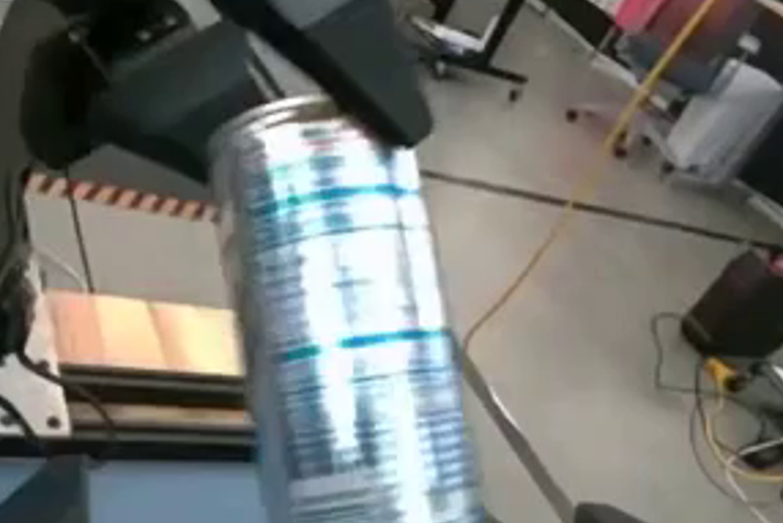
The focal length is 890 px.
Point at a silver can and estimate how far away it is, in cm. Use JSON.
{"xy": [327, 236], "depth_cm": 20.6}
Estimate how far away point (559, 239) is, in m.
3.594
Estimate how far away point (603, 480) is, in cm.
239.8
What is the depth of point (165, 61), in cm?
27.7
